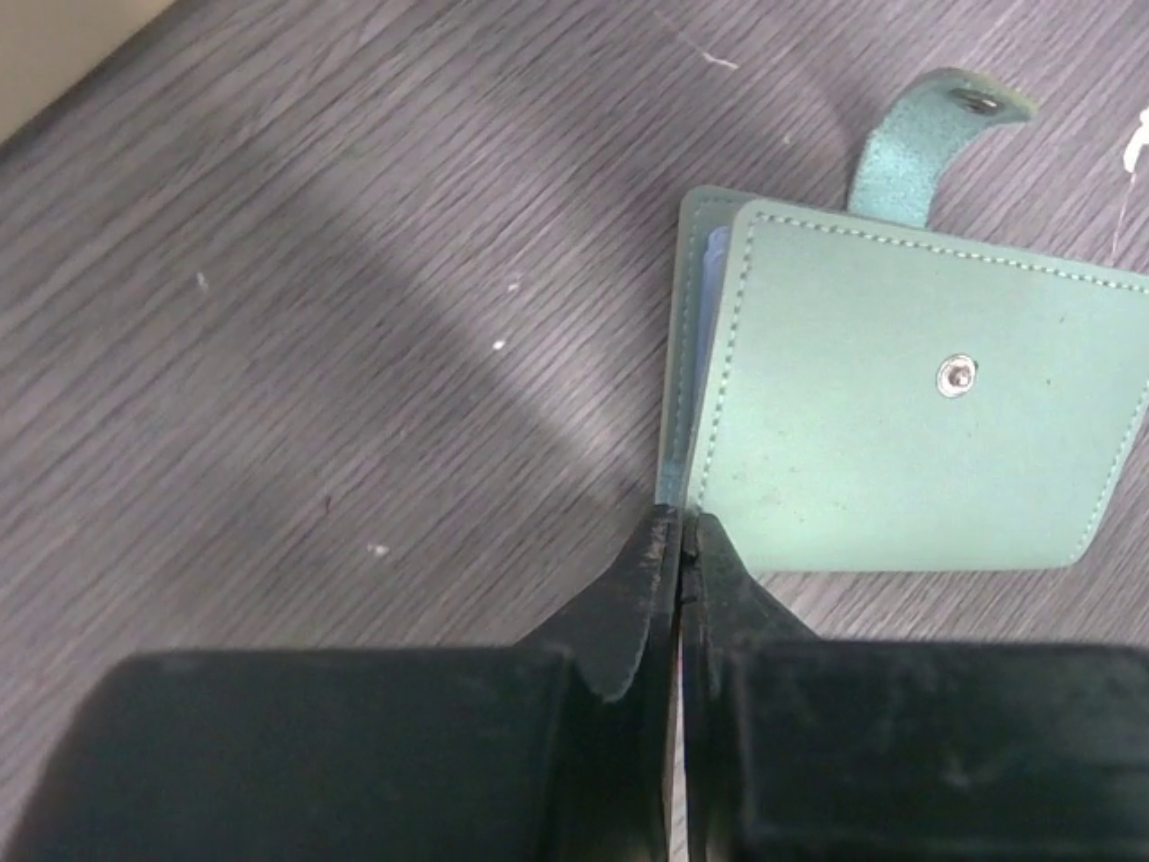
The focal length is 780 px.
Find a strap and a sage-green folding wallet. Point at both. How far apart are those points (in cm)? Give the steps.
Strap: at (952, 103), depth ~ 16.2 cm
Sage-green folding wallet: at (916, 369), depth ~ 15.3 cm
Offset in the image plane ~ 5.8 cm
Depth offset = 16.2 - 15.3 = 0.9 cm
Distance = sqrt(offset in the image plane**2 + depth offset**2) = sqrt(5.8**2 + 0.9**2) = 5.9 cm
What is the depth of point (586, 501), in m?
0.159
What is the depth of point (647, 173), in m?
0.161
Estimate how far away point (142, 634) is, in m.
0.131
